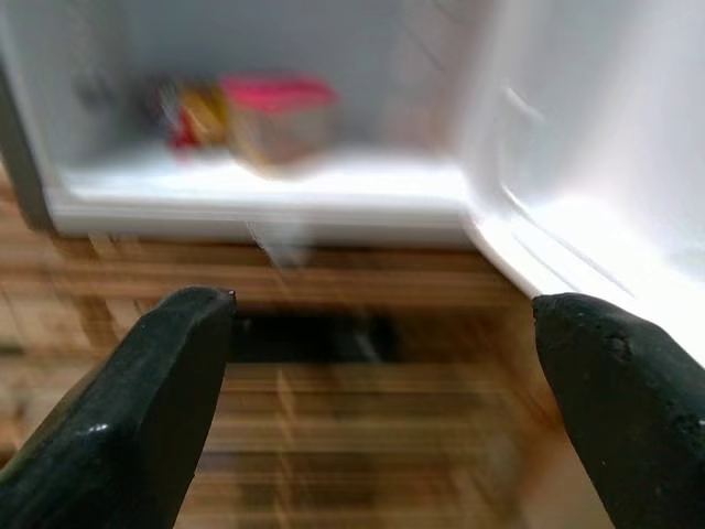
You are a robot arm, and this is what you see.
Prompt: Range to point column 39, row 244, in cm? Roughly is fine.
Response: 32 centimeters

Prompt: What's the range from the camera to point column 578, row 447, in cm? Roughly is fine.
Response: 9 centimeters

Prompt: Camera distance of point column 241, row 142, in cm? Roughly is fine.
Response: 36 centimeters

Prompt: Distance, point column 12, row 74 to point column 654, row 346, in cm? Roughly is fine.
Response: 34 centimeters

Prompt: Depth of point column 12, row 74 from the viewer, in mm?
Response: 262 millimeters

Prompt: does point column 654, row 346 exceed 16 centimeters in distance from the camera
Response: No

